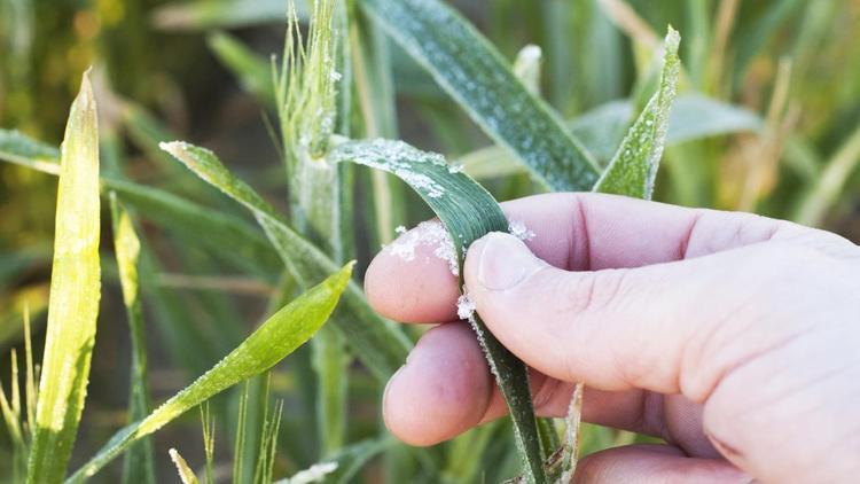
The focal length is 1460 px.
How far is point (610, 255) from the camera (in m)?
0.304
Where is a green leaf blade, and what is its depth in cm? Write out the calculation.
Position in the image: (305, 266)
Edges: (181, 142), (399, 365)
Apparent size = sqrt((399 - 181)^2 + (365 - 142)^2) = 312 px
Real size: about 6.5 cm
Distance = focal length * real size / apparent size = 1460 * 6.5 / 312 = 30.4 cm
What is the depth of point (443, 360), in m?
0.286
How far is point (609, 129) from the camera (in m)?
0.380
